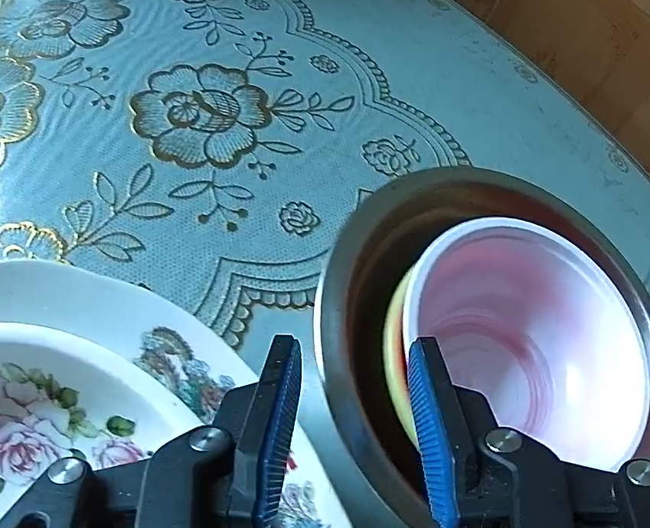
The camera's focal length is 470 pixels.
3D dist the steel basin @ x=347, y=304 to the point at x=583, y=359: 12 centimetres
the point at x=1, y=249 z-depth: 19 centimetres
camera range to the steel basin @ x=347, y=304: 16 centimetres
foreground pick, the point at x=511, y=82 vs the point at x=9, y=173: the point at x=9, y=173
